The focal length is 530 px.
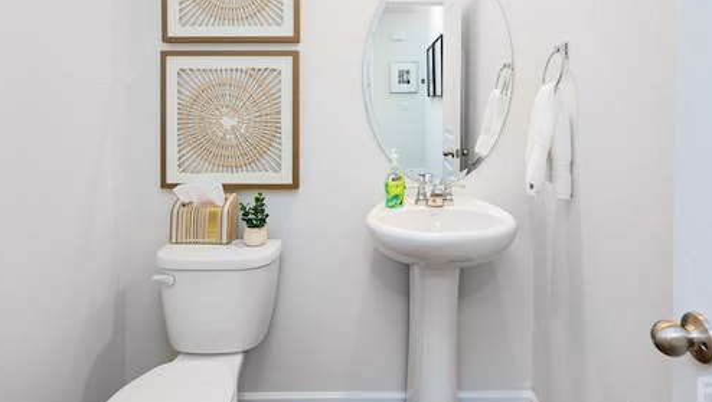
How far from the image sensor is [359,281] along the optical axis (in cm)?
208

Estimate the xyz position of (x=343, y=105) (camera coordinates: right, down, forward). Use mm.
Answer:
(-45, -366, 2032)

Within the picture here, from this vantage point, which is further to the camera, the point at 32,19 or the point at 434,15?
the point at 434,15

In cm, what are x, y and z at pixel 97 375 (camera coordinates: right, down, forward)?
(-90, 61, 189)

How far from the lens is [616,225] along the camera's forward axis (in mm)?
1281

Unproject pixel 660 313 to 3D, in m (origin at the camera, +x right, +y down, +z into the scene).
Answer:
(0.64, 0.24, 1.07)

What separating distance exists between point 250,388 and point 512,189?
130cm

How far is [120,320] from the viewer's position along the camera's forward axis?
2.08 meters

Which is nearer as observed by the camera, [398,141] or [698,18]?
[698,18]

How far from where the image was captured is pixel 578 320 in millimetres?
1543

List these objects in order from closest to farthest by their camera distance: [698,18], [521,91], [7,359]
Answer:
1. [698,18]
2. [7,359]
3. [521,91]

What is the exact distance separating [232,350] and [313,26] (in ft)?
4.00

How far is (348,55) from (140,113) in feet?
2.70

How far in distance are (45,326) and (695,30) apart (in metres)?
1.72

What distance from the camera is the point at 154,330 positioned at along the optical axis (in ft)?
6.92

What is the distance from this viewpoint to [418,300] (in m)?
1.79

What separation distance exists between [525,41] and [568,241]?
0.83 m

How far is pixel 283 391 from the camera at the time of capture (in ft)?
6.91

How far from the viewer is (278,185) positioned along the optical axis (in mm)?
2041

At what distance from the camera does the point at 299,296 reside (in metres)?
2.08

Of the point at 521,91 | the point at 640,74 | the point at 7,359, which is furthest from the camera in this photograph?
the point at 521,91

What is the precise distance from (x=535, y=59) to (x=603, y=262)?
3.08 feet

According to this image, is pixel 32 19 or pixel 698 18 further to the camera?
pixel 32 19
